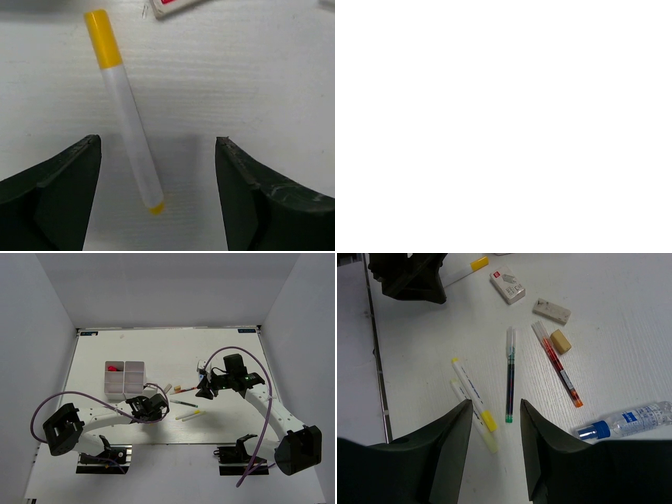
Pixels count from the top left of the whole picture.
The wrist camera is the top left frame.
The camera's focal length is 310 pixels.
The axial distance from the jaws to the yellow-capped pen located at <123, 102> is 3.1 centimeters.
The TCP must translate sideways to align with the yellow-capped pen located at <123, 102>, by 2.0 centimeters left.
